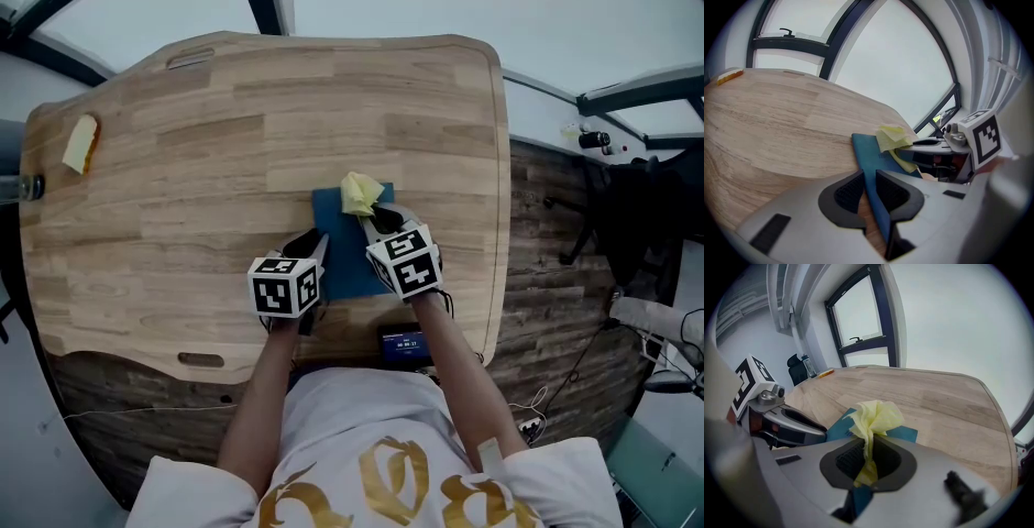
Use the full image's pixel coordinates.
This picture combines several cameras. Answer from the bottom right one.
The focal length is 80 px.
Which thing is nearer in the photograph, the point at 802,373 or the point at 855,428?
the point at 855,428

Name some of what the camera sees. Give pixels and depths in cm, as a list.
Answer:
- cloth [875, 418]: 10.8 cm
- blue cover [905, 433]: 10.0 cm

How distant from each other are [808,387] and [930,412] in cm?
65.7

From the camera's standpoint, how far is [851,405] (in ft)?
0.671

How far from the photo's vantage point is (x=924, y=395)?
0.579 feet

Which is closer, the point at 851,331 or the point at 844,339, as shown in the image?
the point at 851,331

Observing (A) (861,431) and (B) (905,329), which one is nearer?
(A) (861,431)

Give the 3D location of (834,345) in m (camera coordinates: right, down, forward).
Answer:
(-0.569, -0.815, 1.052)

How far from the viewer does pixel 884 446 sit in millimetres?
74

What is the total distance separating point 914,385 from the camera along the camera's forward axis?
0.725 feet

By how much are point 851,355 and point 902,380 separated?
3.471ft

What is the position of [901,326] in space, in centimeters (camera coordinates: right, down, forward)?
(27.1, -61.5, 52.0)

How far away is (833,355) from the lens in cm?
109.5

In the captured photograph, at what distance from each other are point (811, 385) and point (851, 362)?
865 millimetres

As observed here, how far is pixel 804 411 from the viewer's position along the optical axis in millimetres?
228

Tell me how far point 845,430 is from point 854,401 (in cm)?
9.9

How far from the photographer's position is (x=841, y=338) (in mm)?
1015

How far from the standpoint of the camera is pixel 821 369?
1.322 meters
